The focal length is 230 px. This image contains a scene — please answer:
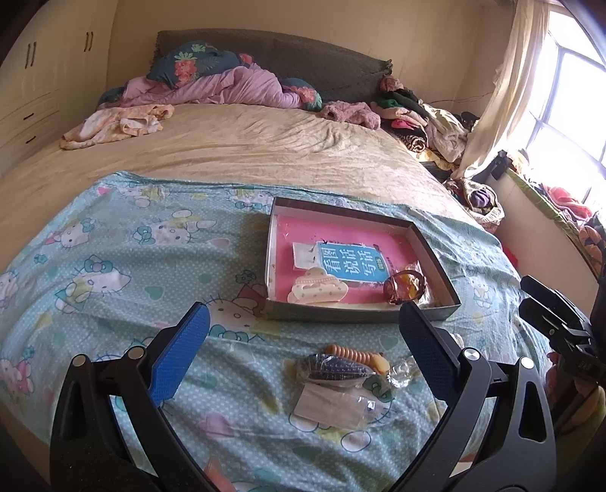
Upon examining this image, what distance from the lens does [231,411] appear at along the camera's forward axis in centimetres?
17.7

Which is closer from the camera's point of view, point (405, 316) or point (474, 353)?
point (474, 353)

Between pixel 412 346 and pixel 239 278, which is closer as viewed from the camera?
pixel 412 346

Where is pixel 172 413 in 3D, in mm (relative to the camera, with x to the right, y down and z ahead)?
(-128, 169, 155)

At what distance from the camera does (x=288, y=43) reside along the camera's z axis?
144.4 cm

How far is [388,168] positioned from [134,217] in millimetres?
859

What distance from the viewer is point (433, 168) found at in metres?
1.605

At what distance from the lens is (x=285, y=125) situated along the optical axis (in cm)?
97.7

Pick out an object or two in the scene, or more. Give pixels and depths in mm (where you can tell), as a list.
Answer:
- orange coil hair tie (356, 356)
- small white packet (305, 254): 353 mm
- brown bracelet (404, 288)
- shallow grey box (364, 314): 270 mm

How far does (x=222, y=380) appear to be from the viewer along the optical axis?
0.199 metres

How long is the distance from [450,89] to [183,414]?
10.038 feet

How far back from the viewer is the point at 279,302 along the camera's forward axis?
0.806ft

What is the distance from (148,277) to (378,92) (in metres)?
2.212

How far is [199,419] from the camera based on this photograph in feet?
0.526

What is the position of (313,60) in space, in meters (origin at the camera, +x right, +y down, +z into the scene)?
(0.093, -1.539, 1.545)

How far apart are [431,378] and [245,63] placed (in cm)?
192.2

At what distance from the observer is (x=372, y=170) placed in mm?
779

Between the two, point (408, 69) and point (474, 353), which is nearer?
point (474, 353)
